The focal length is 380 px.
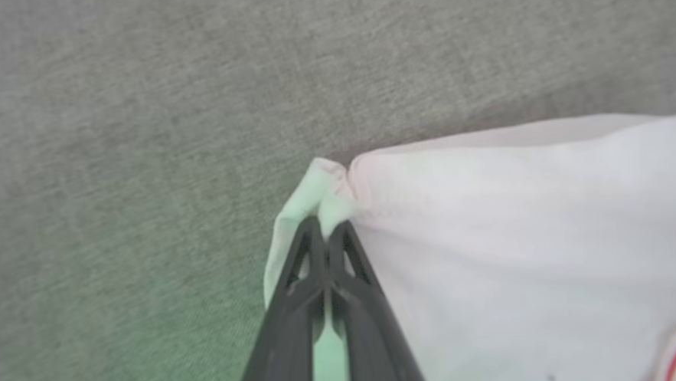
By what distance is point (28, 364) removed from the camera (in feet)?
0.349

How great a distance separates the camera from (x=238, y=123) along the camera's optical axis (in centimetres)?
11.1

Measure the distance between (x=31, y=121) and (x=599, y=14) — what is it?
0.605 ft

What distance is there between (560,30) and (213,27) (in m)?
0.112

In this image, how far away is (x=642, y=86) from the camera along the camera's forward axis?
123 millimetres

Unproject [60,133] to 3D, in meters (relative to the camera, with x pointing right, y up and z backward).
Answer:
(-0.083, 0.017, -0.108)

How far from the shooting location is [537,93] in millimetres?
119

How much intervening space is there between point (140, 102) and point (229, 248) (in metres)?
0.051

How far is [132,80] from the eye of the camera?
11.0 centimetres

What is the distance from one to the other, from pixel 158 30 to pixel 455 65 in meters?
0.093

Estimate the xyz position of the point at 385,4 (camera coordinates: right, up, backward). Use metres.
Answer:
(0.015, 0.059, -0.116)

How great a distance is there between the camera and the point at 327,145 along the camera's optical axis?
11.3 centimetres

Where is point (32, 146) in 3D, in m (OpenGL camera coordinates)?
(-0.091, 0.013, -0.107)

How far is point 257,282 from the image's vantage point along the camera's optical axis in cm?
11.2

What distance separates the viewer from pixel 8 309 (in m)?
0.106

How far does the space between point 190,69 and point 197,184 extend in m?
0.035

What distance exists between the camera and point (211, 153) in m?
0.111

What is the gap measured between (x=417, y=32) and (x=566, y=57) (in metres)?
0.050
